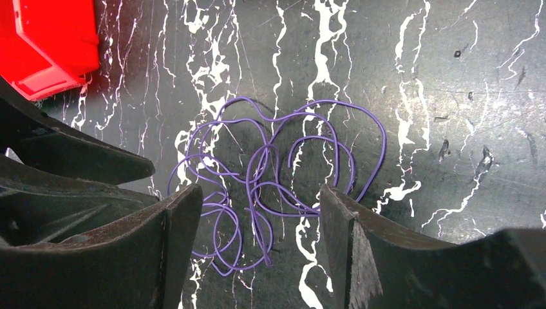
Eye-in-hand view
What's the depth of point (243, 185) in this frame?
Around 239 mm.

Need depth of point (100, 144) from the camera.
Around 205 mm.

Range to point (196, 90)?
Around 261 mm.

